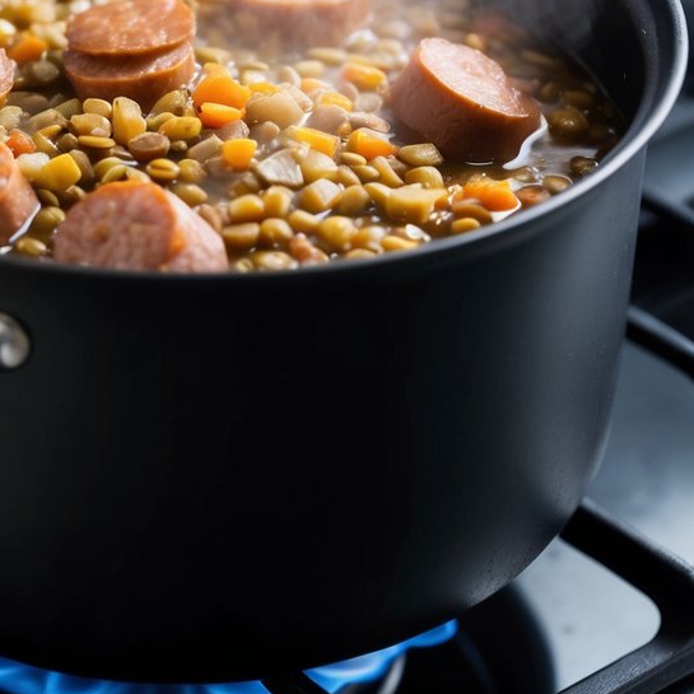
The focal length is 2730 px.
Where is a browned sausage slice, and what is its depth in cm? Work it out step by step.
Position in the image: (139, 232)
Edge pixels: (61, 223), (224, 243)
Size in the image = √((224 − 61)² + (243 − 223)²) = 164 px
True size ≈ 3.8 cm
Depth = focal length × true size ÷ size in the image = 2730 × 3.8 ÷ 164 = 63.3 cm
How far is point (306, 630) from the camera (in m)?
0.618
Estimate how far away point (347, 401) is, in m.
0.591
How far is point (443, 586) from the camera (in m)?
0.629
